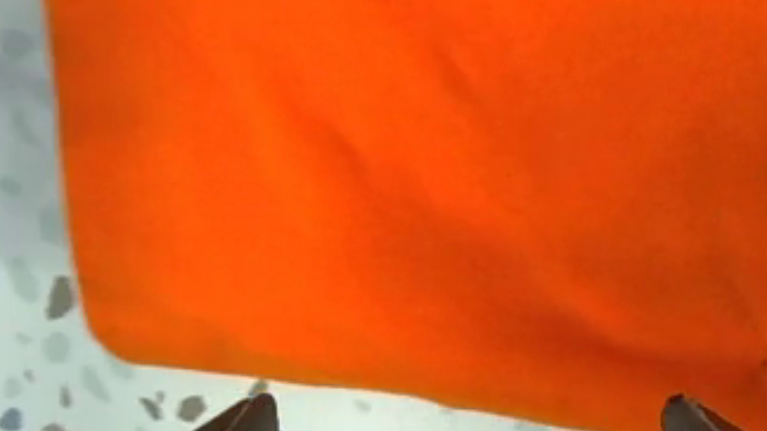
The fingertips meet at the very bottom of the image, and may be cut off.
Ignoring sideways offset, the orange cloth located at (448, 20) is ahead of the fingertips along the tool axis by 0.114 m.
